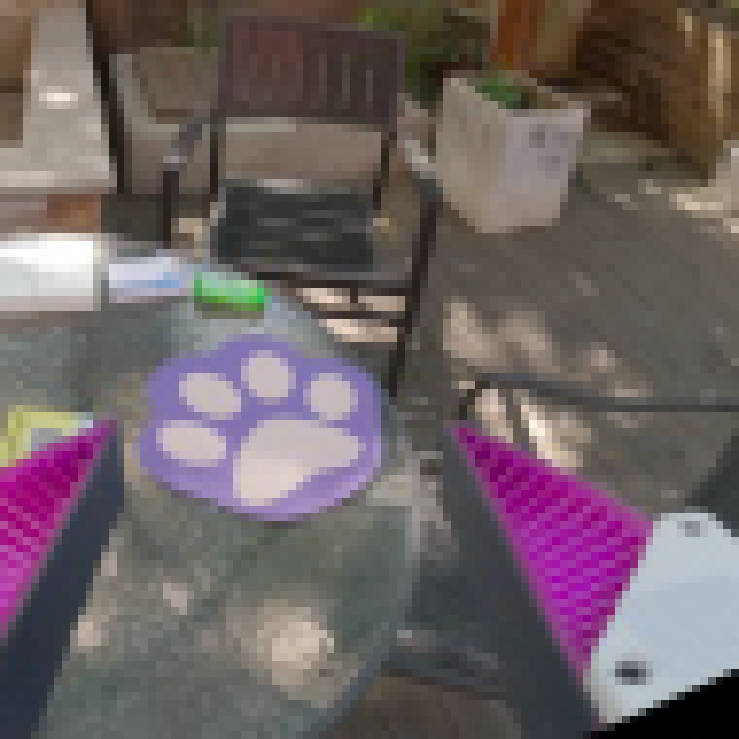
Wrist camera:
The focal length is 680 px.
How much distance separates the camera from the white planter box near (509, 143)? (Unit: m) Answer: 2.40 m
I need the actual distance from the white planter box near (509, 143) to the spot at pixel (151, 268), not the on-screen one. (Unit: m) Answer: 1.88 m
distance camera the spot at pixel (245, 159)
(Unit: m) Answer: 2.61 m
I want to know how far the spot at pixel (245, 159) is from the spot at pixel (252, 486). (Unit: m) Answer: 2.20 m
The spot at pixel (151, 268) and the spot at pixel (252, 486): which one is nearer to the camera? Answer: the spot at pixel (252, 486)
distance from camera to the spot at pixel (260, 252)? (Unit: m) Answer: 1.52 m
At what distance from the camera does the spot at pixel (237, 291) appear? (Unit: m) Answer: 0.86 m
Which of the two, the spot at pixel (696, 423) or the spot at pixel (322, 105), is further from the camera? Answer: the spot at pixel (696, 423)
